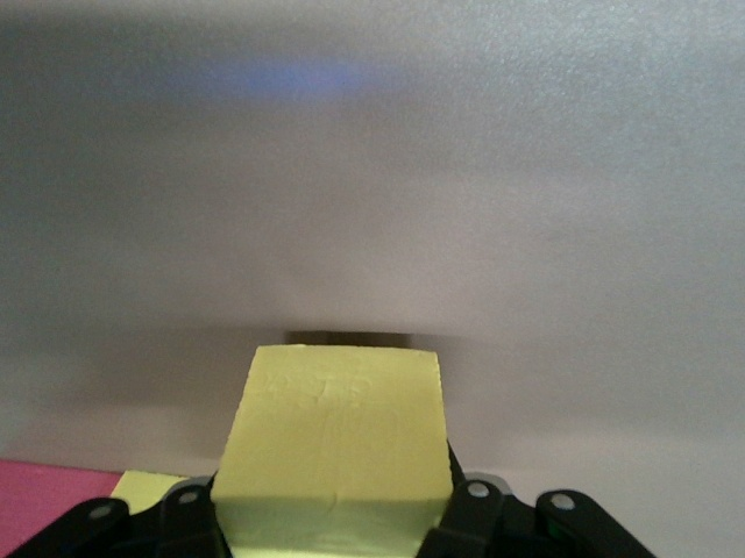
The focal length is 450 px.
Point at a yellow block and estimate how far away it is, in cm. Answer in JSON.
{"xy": [334, 465], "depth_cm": 11.1}
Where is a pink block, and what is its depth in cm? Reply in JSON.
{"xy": [37, 493], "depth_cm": 19.0}
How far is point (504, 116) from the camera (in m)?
0.13
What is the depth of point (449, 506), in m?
0.11
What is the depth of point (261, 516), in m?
0.11
